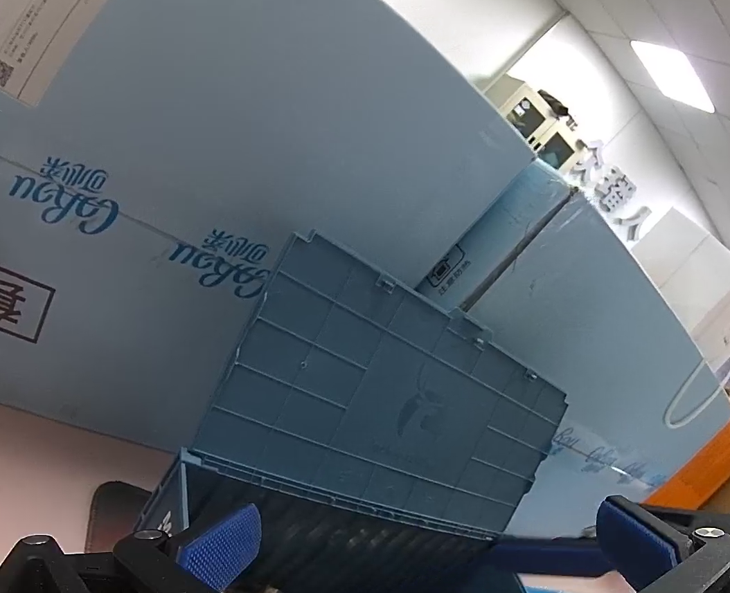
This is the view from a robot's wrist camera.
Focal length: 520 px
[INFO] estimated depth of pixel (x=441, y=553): 28 centimeters
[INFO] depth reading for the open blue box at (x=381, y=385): 23 centimeters
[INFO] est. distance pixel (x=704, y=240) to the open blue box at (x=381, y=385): 37 centimeters
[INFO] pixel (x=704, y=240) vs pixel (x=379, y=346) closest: pixel (x=379, y=346)
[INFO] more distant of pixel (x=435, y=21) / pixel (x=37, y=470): pixel (x=435, y=21)
